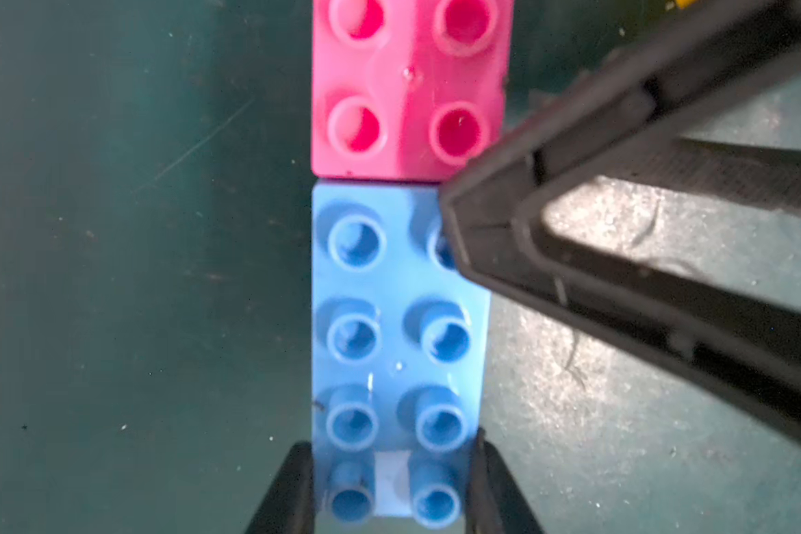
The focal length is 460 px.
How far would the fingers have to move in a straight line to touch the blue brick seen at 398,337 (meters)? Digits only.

0.030

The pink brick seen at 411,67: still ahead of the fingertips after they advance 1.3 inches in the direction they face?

No

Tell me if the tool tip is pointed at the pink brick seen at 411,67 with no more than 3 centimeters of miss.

No

